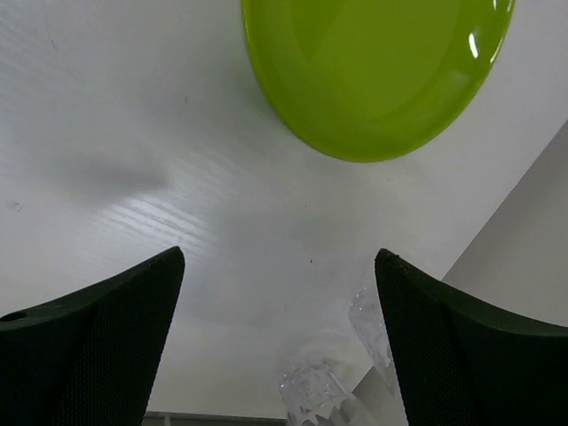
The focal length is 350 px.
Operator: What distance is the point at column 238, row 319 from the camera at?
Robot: 9.0 inches
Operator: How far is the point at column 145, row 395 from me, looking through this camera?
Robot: 4.4 inches
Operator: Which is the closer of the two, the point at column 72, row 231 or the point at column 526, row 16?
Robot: the point at column 72, row 231
